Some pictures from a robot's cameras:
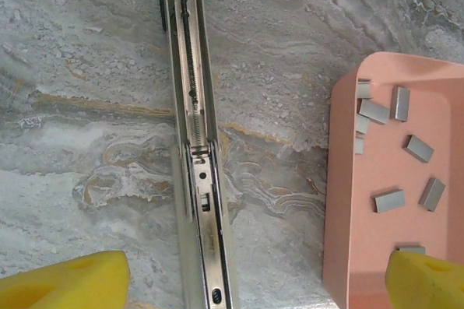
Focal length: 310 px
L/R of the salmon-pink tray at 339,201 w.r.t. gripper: right
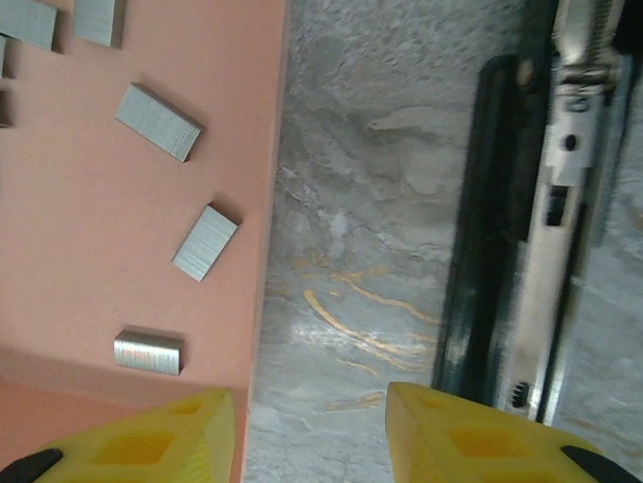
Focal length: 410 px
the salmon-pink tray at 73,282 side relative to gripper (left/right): left
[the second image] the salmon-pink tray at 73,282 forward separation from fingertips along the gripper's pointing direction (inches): 2.6
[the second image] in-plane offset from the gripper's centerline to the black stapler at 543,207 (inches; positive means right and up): +2.3, +1.5
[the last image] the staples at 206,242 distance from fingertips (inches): 2.7
